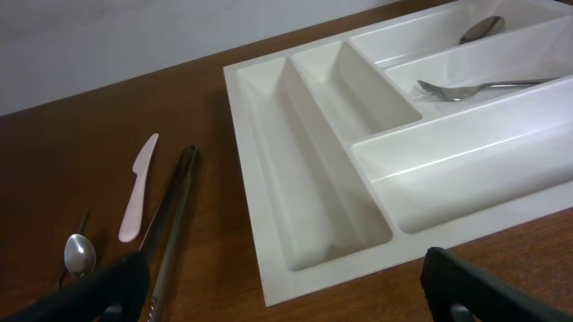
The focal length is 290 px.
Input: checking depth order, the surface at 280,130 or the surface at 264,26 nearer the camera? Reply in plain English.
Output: Closer: the surface at 280,130
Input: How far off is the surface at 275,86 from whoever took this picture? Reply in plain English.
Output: Its depth is about 40.6 centimetres.
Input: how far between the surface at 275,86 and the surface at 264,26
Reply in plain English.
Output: The distance is about 21.3 centimetres.
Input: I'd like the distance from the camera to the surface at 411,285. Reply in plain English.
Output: I'd say 20.8 centimetres.
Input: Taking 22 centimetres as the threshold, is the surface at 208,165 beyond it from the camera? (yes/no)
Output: Yes.
